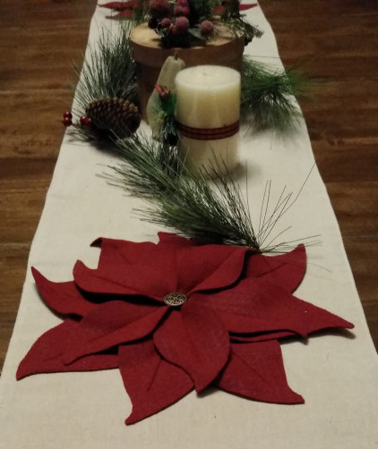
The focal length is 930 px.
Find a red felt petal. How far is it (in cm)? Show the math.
Location: (268, 310)
Endpoints: (193, 298), (352, 325)
Size in pixels = √((352 − 193)² + (325 − 298)²) = 161 px
Physical size ≈ 15.8 cm
Depth = focal length × physical size ÷ size in pixels = 930 × 15.8 ÷ 161 = 91.3 cm
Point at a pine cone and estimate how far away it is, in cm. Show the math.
Location: (114, 115)
Endpoints: (86, 107), (140, 122)
Size in pixels = √((140 − 86)² + (122 − 107)²) = 56 px
Physical size ≈ 7.2 cm
Depth = focal length × physical size ÷ size in pixels = 930 × 7.2 ÷ 56 = 119.6 cm
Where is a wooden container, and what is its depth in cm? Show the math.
Location: (190, 55)
Endpoints: (136, 63), (244, 46)
Size in pixels = √((244 − 136)² + (63 − 46)²) = 109 px
Physical size ≈ 14.0 cm
Depth = focal length × physical size ÷ size in pixels = 930 × 14.0 ÷ 109 = 119.4 cm
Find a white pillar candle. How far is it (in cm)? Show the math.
Location: (209, 115)
Endpoints: (207, 65), (210, 170)
Size in pixels = √((210 − 207)² + (170 − 65)²) = 105 px
Physical size ≈ 12.4 cm
Depth = focal length × physical size ÷ size in pixels = 930 × 12.4 ÷ 105 = 109.8 cm
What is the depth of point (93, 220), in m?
1.08
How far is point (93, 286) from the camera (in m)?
0.94
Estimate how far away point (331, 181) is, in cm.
114.5
